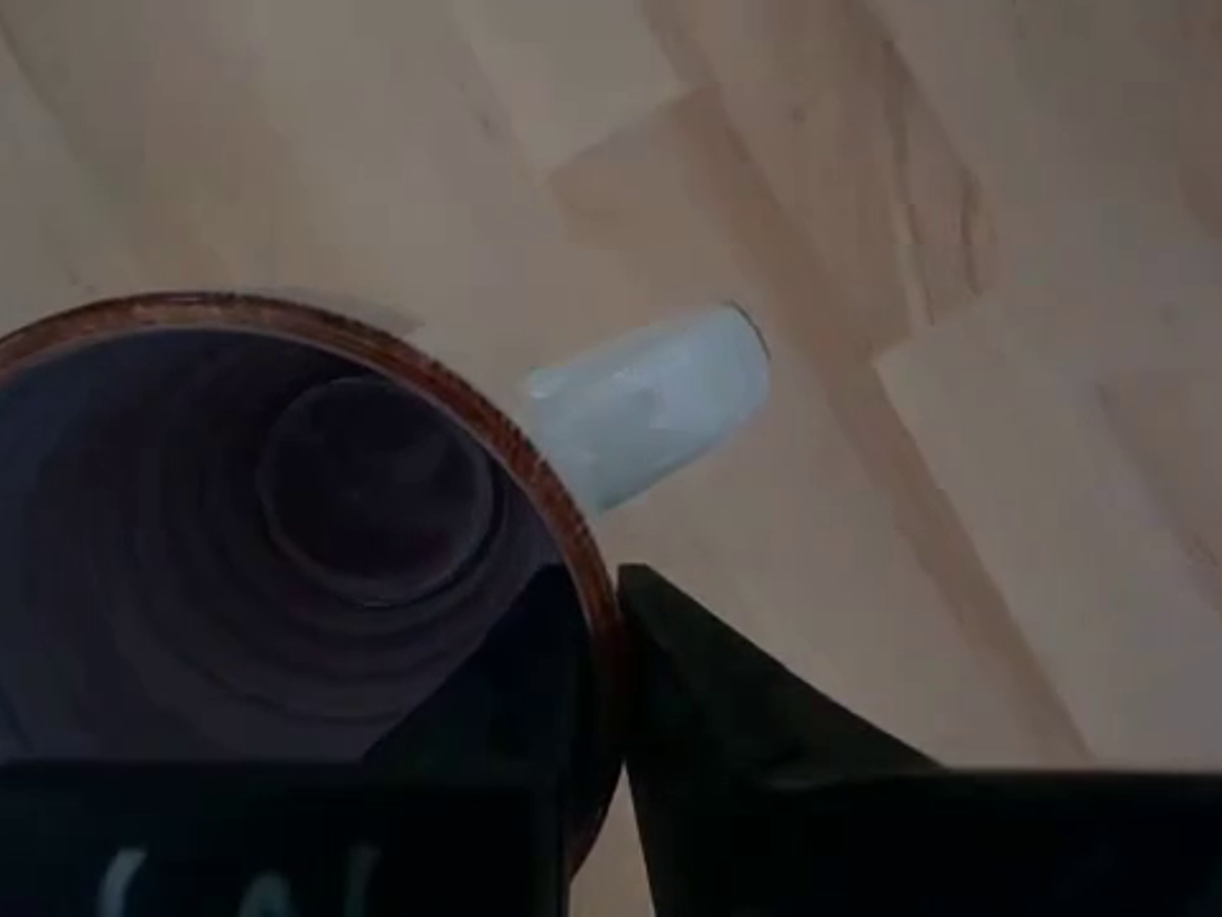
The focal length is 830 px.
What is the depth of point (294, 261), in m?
0.193
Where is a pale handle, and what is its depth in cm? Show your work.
Location: (642, 411)
Edges: (624, 338), (681, 466)
Size in pixels = √((681 - 624)² + (466 - 338)²) = 140 px
True size ≈ 3.4 cm
Depth = focal length × true size / size in pixels = 830 × 3.4 / 140 = 20.2 cm
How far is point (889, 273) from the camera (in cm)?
20.1
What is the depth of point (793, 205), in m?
0.200
